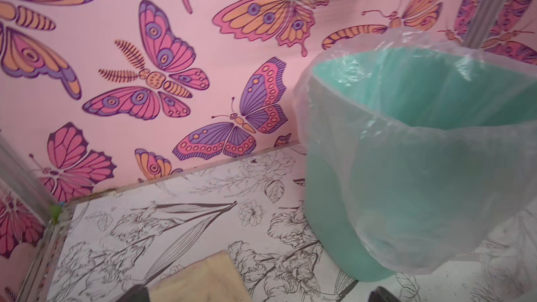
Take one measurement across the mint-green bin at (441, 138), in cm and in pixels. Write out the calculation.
Actual span ≈ 25.7 cm
Edges: (439, 265), (445, 52)
Span in the image = sqrt((445 - 439)^2 + (265 - 52)^2) = 213 px
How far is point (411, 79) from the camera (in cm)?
33.6
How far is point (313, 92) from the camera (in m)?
0.260
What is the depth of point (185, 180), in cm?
53.6
